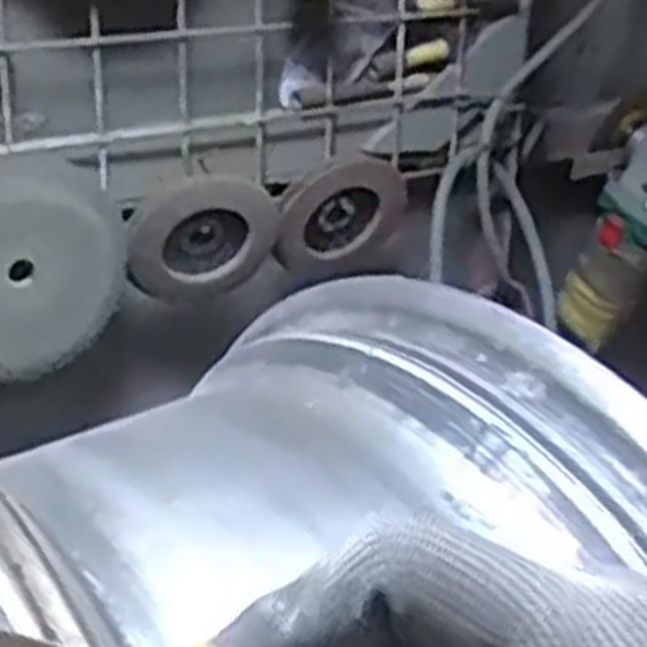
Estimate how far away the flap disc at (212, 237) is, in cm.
68.8
